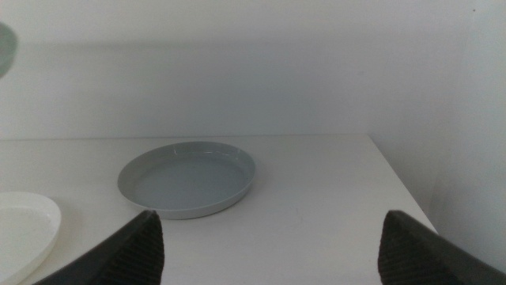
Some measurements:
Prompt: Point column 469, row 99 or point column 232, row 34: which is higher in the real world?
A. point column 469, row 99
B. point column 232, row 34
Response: B. point column 232, row 34

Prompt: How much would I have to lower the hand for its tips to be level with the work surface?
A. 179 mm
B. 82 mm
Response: A. 179 mm

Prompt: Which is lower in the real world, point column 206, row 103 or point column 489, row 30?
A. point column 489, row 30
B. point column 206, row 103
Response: B. point column 206, row 103

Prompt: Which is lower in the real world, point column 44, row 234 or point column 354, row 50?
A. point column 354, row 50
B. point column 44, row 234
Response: B. point column 44, row 234

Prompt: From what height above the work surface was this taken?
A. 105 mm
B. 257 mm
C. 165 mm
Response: B. 257 mm

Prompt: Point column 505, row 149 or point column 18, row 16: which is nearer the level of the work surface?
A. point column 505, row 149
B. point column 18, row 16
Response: A. point column 505, row 149

